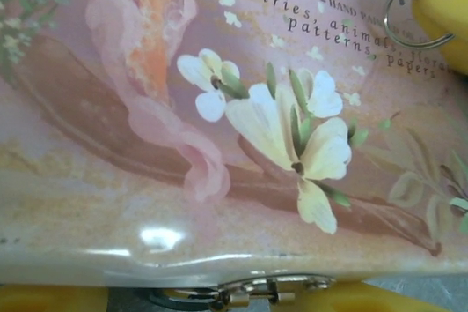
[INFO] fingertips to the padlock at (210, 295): 3.6cm.
